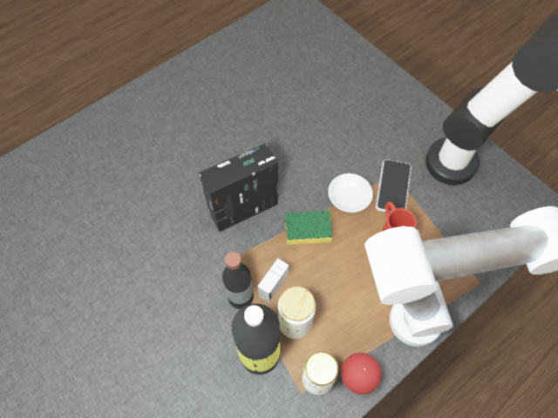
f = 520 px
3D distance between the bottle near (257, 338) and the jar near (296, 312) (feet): 0.5
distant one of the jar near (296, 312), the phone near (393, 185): phone
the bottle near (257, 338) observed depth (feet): 2.9
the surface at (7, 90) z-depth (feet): 7.7
